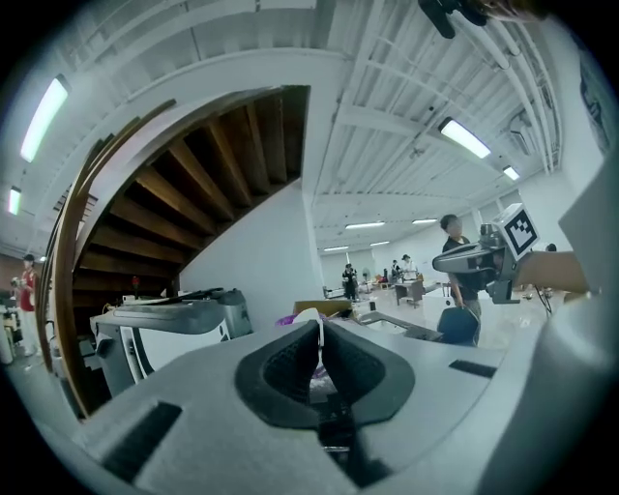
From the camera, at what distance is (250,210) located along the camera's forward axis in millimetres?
1743

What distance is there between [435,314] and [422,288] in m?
1.541

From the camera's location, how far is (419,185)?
2595mm

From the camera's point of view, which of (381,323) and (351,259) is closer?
(381,323)

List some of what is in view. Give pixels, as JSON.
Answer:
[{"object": "thin white scoop", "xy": [321, 334]}]

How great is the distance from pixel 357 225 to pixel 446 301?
2713 mm

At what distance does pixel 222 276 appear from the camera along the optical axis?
1.569m

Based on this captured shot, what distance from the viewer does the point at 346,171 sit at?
2.123 metres

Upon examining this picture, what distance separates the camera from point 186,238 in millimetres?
1247

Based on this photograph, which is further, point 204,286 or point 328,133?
point 204,286

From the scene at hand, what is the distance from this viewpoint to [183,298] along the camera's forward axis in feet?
1.856

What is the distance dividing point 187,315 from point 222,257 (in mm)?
1302

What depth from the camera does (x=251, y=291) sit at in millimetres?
1604

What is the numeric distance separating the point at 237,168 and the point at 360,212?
3.149 meters

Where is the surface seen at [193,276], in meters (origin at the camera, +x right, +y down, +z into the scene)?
(-1.502, 0.352, 1.498)

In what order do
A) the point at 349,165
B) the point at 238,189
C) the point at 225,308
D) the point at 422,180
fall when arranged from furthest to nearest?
1. the point at 422,180
2. the point at 349,165
3. the point at 238,189
4. the point at 225,308

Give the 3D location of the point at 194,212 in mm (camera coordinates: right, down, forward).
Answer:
(-1135, -337, 1137)

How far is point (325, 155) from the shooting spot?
56.60 inches
